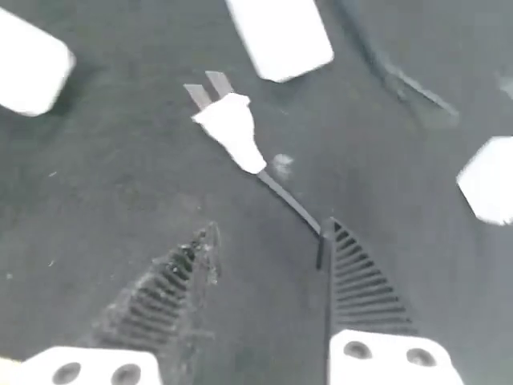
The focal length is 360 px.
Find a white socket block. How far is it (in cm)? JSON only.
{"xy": [281, 32], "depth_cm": 18.3}
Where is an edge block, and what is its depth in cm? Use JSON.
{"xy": [488, 188], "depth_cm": 26.3}
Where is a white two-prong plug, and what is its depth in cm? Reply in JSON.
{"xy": [229, 124], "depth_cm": 19.6}
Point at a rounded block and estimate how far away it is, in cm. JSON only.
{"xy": [29, 72], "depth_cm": 14.5}
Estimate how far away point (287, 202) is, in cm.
21.4
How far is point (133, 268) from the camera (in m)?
0.185
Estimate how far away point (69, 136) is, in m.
0.169
